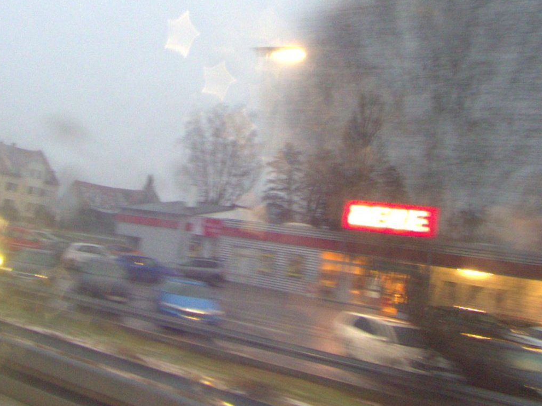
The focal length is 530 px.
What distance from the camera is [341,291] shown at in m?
5.32

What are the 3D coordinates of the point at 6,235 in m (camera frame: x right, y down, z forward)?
(-17.67, 2.07, 33.09)

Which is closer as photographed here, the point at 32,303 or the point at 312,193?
the point at 312,193

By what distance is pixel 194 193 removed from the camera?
167 ft

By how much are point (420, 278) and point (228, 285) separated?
9639 millimetres

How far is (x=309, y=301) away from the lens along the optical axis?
123ft

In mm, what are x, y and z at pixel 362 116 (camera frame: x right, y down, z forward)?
(804, -747, 4947)

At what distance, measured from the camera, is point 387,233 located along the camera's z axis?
4.95 m

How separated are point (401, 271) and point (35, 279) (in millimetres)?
16092

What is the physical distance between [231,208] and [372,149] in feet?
157

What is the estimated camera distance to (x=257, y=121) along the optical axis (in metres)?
5.94

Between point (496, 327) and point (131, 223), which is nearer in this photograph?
point (496, 327)

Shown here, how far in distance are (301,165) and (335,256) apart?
958mm

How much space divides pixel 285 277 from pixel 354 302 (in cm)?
3369

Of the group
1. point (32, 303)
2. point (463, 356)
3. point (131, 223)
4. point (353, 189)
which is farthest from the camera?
point (131, 223)

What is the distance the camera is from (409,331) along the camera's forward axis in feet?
17.4

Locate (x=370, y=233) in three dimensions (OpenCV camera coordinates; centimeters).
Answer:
(95, 29, 533)

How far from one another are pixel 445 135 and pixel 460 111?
0.21 m

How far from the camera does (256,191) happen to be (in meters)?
14.6

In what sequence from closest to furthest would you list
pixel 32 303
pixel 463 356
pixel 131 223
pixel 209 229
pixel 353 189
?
pixel 353 189, pixel 463 356, pixel 32 303, pixel 209 229, pixel 131 223

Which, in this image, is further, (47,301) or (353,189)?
(47,301)

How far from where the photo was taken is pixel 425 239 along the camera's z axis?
16.8ft

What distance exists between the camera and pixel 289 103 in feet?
19.0
